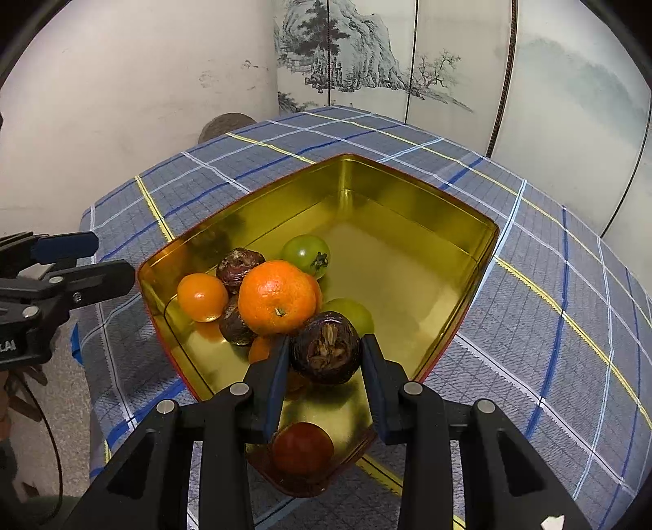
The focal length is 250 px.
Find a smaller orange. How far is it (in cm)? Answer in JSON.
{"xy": [202, 295], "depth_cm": 15.3}
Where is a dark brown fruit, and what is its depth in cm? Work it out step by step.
Position in the image: (326, 347)
Edges: (303, 376), (353, 326)
Apparent size = √((353 - 303)² + (376 - 326)²) = 71 px
True size ≈ 3.3 cm
Distance = focal length × true size / apparent size = 250 × 3.3 / 71 = 11.6 cm
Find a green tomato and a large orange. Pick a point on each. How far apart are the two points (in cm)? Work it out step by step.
Green tomato: pixel (306, 254), depth ≈ 17.0 cm
Large orange: pixel (277, 297), depth ≈ 11.5 cm
Gap across the image ≈ 2.6 cm
Depth gap = 17.0 - 11.5 = 5.5 cm
Distance = √(gap across the image² + depth gap²) = √(2.6² + 5.5²) = 6.1 cm
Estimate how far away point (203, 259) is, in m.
0.188
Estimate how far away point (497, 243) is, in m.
0.231
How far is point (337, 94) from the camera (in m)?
1.122
